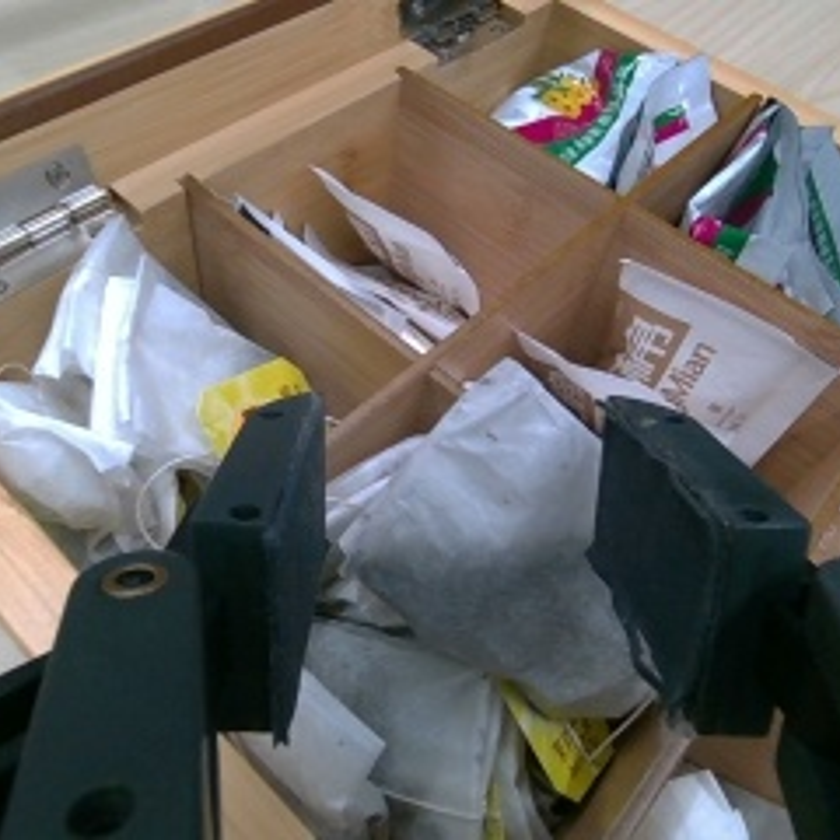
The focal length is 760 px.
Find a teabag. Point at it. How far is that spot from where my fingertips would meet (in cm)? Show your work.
Where the fingertips would meet: at (467, 470), depth: about 11.4 cm
Teabag: at (425, 701), depth: about 12.0 cm
Forward = object depth - fingertip depth = 12.0 - 11.4 = 0.6 cm
Right of the fingertips: about -0.6 cm
Down from the fingertips: about 3.7 cm
Distance = sqrt(forward^2 + right^2 + down^2) = sqrt(0.6^2 + (-0.6)^2 + 3.7^2) = 3.8 cm
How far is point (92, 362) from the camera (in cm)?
13.7
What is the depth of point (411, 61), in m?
0.20
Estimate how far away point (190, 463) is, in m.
0.14
